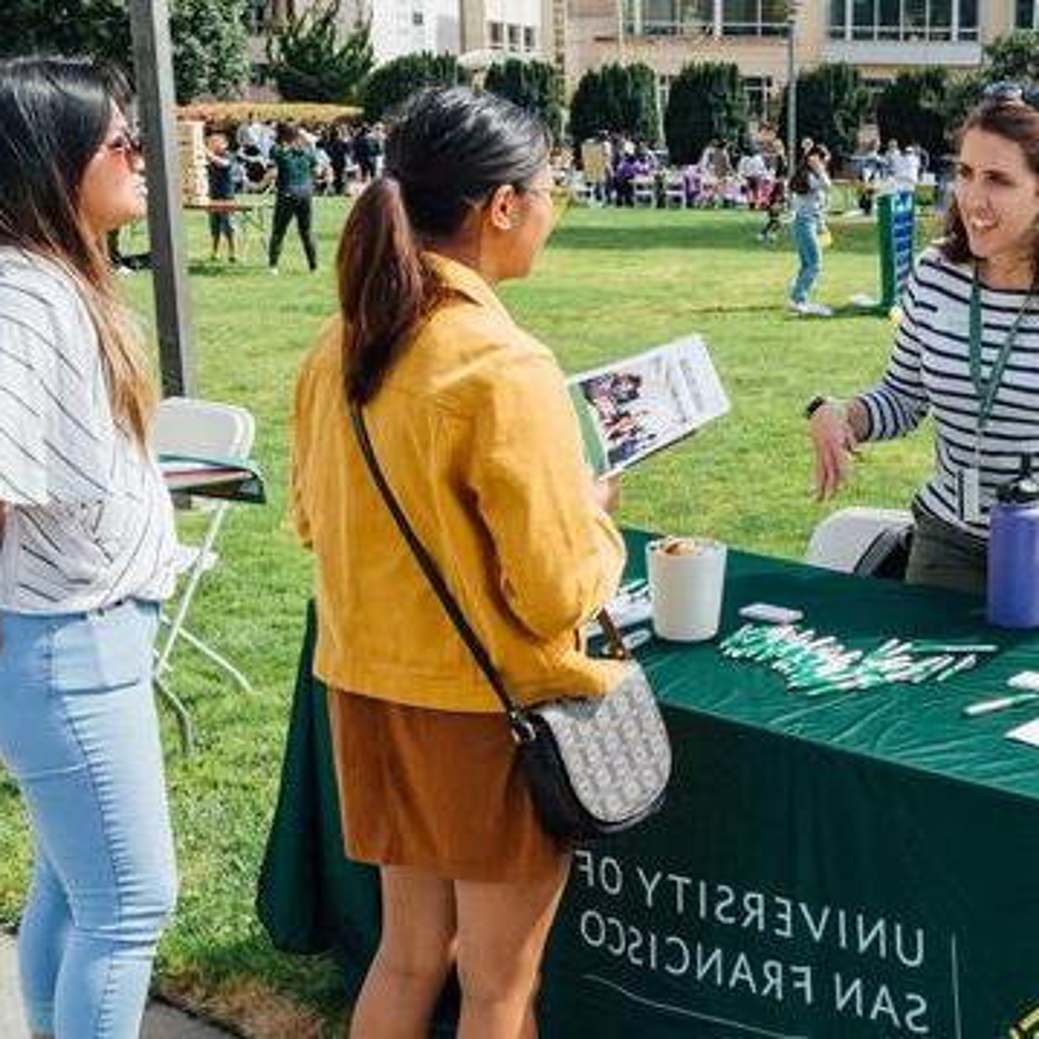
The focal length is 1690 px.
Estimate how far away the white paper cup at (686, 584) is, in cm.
285.4
